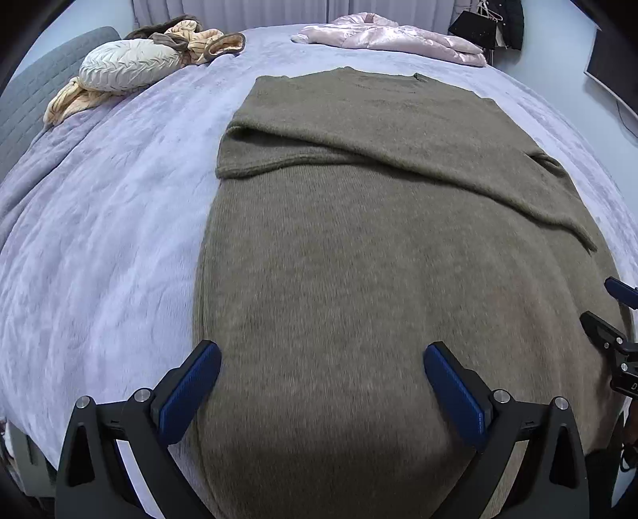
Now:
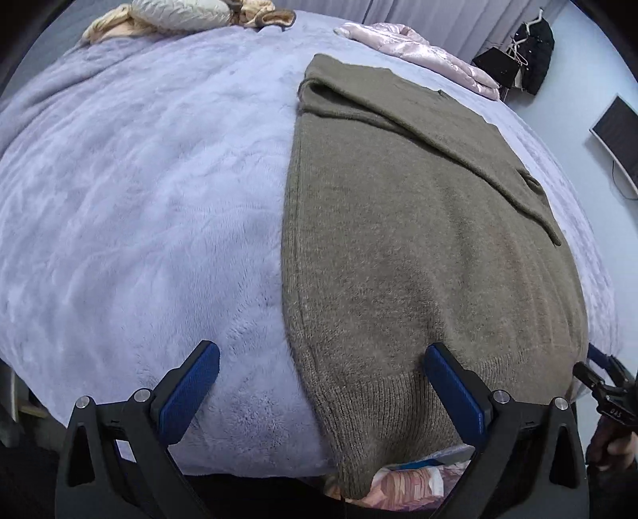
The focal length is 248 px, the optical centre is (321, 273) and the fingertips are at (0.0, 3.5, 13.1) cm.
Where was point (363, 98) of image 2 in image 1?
[299, 130]
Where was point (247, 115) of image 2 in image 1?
[158, 212]
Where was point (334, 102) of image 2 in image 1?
[263, 147]
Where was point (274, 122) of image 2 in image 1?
[186, 214]
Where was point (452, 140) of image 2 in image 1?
[435, 148]
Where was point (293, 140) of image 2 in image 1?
[202, 240]
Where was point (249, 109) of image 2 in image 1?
[162, 200]
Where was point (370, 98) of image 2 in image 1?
[314, 122]
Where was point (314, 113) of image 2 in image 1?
[233, 178]
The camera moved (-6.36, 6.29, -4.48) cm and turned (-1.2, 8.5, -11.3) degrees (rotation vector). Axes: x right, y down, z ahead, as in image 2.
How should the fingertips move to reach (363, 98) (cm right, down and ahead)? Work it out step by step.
Same point in image 1: (299, 130)
Lens distortion: too large to triangulate
Estimated depth ≈ 20.8 cm
Right of the camera ≈ 4.3 cm
Down from the camera ≈ -18.2 cm
Offset = (right, down, depth) − fingertips = (4.3, -18.2, 20.8) − (0.0, 3.5, 13.1) = (4.3, -21.7, 7.7) cm
Between the fingers? no
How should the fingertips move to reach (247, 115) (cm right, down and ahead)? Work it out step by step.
Same point in image 1: (158, 212)
Lens distortion: too large to triangulate
Estimated depth ≈ 17.3 cm
Right of the camera ≈ -6.3 cm
Down from the camera ≈ -13.4 cm
Offset = (right, down, depth) − fingertips = (-6.3, -13.4, 17.3) − (0.0, 3.5, 13.1) = (-6.3, -16.9, 4.2) cm
Between the fingers? no
